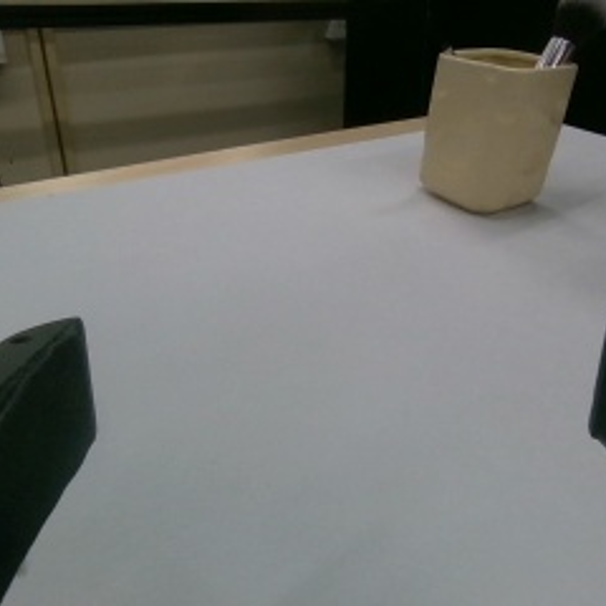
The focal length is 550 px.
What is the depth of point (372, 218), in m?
0.414
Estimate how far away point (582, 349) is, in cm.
28.6
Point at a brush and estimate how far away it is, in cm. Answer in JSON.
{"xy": [584, 26], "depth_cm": 38.7}
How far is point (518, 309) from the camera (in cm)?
31.8
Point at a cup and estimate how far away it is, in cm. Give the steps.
Pixel: (498, 104)
Opposite edges: (429, 118), (553, 142)
Size in the image = √((553 − 429)² + (142 − 118)²) = 126 px
Physical size ≈ 9.4 cm
Depth = focal length × physical size / size in the image = 550 × 9.4 / 126 = 41.0 cm
